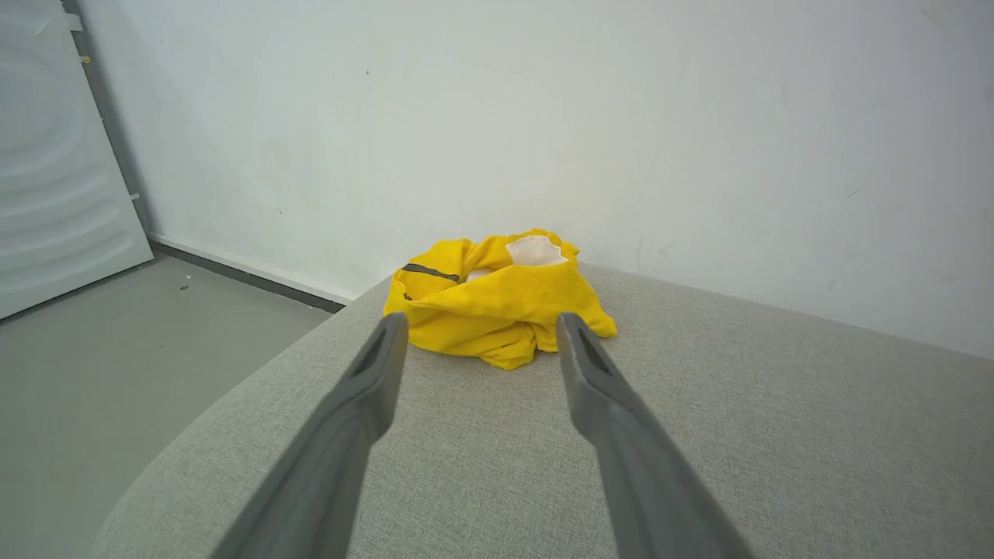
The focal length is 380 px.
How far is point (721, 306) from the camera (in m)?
0.41
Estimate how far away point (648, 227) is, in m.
0.60
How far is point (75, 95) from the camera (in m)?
0.91
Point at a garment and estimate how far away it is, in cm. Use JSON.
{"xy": [498, 303], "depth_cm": 27.9}
